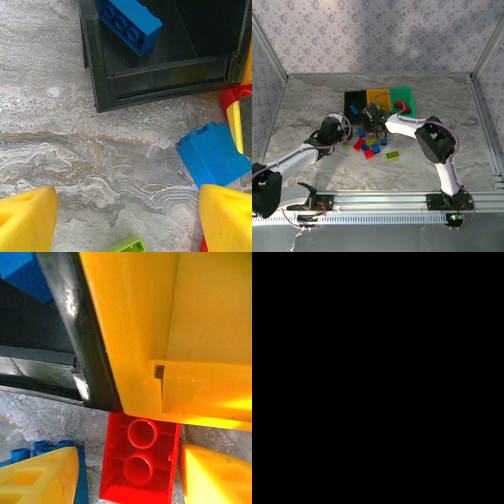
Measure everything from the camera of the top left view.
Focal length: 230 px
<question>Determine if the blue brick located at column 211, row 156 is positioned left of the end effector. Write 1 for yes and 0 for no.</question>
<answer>0</answer>
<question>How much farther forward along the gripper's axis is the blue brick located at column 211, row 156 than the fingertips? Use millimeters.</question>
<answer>63 millimeters ahead.</answer>
